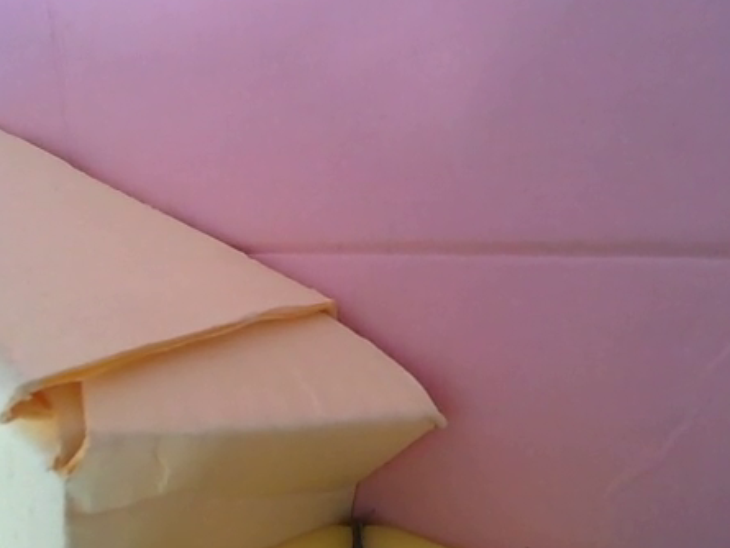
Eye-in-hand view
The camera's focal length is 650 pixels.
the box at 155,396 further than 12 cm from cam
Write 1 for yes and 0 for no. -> 0
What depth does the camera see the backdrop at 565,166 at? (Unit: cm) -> I'd estimate 6.4 cm.
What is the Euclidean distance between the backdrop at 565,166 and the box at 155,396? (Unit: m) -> Approximately 0.045 m.
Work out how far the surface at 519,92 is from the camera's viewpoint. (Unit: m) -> Maybe 0.066 m.
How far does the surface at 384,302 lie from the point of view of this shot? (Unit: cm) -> 8.0 cm.
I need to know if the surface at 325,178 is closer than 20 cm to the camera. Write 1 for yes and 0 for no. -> 1
